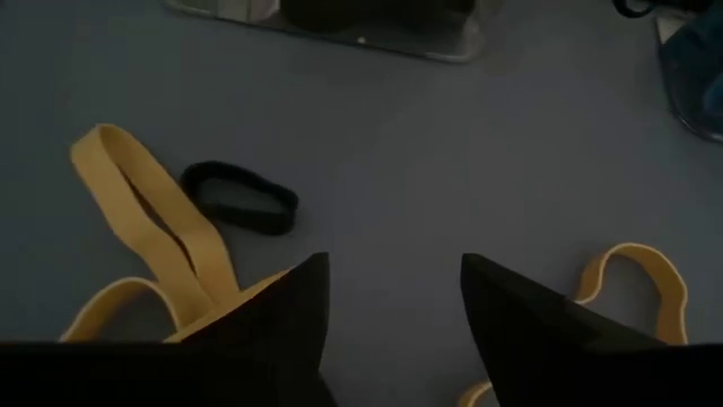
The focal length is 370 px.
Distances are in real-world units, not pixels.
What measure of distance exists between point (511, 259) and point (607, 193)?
0.281 ft

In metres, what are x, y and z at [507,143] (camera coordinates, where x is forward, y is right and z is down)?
(0.232, 0.091, -0.040)

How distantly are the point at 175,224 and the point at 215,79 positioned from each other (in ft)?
0.324

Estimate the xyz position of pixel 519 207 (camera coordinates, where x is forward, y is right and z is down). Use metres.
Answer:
(0.211, 0.089, 0.001)

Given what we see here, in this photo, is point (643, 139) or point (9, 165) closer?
point (9, 165)

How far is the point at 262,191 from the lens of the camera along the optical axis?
0.189 metres

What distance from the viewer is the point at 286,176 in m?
0.198

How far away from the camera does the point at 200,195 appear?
0.182 m

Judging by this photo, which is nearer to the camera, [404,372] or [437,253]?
[404,372]

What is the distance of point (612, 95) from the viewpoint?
269 mm

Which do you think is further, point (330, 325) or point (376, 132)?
point (376, 132)

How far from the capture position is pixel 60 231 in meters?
0.167

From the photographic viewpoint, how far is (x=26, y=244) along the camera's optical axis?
162 millimetres

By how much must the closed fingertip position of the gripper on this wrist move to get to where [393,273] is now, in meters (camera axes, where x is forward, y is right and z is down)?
(0.073, 0.004, 0.015)

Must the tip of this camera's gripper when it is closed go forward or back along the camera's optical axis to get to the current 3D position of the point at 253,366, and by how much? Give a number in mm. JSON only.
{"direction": "back", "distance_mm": 57}

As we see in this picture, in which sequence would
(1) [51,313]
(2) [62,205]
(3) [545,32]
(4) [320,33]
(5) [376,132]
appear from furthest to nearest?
(3) [545,32], (4) [320,33], (5) [376,132], (2) [62,205], (1) [51,313]

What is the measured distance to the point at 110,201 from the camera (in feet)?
0.520

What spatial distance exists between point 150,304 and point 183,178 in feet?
0.193

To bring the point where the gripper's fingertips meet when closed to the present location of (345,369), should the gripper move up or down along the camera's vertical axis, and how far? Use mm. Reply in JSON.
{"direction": "down", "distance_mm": 52}

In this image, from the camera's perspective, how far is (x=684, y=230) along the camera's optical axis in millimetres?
222

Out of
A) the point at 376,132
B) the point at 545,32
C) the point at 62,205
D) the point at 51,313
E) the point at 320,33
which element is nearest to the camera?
the point at 51,313

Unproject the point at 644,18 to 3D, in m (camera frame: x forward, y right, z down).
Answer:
(0.324, 0.249, -0.167)

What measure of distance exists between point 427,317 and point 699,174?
0.724ft

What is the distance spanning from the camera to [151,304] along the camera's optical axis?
0.159 metres

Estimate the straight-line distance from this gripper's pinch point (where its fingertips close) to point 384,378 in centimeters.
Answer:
7.6

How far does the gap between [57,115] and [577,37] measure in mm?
362

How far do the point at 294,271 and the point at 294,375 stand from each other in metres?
0.025
